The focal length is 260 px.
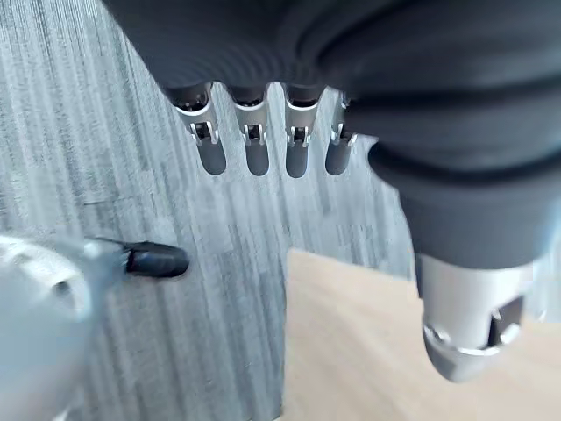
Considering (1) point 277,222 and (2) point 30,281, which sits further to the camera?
(1) point 277,222

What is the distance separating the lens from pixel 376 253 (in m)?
0.80

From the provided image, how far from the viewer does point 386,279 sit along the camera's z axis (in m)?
0.33

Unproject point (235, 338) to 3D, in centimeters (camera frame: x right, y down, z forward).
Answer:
(-12.5, 28.6, 62.8)

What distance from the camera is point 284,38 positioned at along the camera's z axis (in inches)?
2.09

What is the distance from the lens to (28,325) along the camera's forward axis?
17.2cm

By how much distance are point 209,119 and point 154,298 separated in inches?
21.25

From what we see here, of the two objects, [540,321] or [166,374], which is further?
[166,374]

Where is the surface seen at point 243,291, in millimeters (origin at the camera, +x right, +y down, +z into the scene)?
(-107, 175, 633)

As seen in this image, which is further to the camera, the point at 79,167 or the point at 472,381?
the point at 79,167

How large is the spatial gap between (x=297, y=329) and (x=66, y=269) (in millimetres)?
475

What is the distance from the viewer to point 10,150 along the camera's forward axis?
0.46 metres

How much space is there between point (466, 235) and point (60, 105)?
66.4 centimetres

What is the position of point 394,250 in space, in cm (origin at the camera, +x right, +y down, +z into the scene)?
(32.9, 10.0, 82.5)

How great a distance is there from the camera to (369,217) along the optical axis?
78.4cm

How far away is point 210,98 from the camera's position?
0.380 ft

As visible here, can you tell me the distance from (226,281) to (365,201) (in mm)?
450

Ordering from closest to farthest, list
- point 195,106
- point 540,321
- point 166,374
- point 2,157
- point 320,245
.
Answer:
point 195,106, point 540,321, point 2,157, point 166,374, point 320,245

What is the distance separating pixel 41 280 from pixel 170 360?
456mm

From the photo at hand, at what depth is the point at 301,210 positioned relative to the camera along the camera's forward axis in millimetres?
693

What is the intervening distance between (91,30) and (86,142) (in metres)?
0.21

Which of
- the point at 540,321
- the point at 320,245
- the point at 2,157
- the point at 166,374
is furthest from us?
the point at 320,245

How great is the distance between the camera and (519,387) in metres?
0.20
